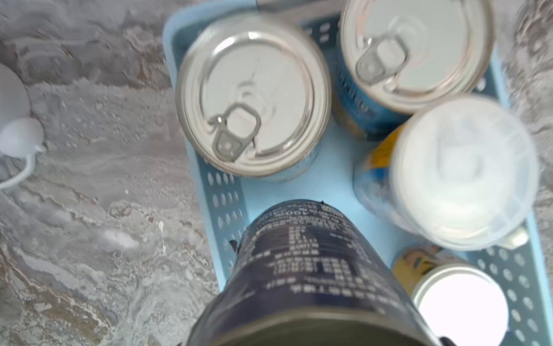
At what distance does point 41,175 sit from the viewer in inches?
11.97

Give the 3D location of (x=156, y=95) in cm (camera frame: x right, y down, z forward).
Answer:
(-10.9, -6.7, 29.2)

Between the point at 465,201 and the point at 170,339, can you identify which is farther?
the point at 170,339

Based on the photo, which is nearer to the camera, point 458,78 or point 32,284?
point 458,78

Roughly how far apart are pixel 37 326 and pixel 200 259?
16.6 centimetres

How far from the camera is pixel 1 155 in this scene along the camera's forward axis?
30.0cm

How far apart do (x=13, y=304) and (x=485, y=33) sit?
43.6cm

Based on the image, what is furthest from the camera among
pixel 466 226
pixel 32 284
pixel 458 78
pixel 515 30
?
pixel 32 284

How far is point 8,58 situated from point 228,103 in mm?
271

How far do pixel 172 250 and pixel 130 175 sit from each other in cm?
7.6

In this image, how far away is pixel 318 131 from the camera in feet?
0.535

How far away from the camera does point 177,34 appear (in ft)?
0.679

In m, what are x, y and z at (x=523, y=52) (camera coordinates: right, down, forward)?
(0.231, -0.106, 0.246)

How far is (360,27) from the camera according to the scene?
0.520 ft

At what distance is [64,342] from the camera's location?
29.8cm

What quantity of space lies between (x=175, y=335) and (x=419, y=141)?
0.897 feet

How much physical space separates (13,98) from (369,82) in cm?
31.0

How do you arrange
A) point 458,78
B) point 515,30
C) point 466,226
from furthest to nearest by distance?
point 515,30 → point 458,78 → point 466,226

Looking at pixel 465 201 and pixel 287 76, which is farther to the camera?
pixel 287 76

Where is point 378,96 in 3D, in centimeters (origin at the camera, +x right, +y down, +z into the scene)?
(5.8, -4.0, 15.8)

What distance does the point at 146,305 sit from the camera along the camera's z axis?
0.289 m

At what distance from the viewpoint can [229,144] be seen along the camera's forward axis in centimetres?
16.8

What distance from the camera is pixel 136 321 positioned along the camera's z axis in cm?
29.0
